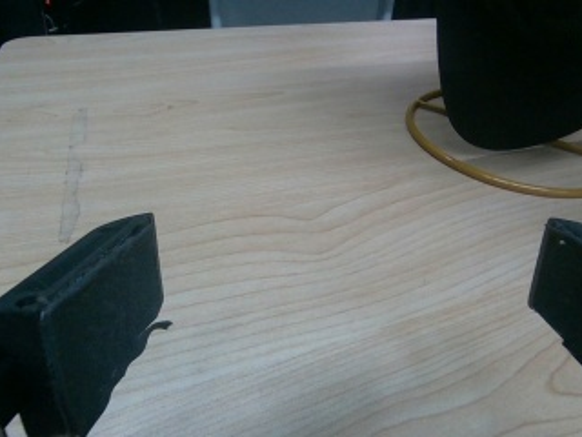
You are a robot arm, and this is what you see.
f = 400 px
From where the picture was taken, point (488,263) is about 19.0 cm away.
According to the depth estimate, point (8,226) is 20.5 cm from the camera.
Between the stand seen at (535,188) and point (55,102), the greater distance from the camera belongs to point (55,102).
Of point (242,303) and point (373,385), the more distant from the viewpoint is point (242,303).
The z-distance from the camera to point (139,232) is 8.7 cm.
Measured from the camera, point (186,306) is 16.8 cm away.
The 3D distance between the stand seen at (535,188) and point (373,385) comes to 16.8 cm.
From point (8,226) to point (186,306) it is 11.0 cm.
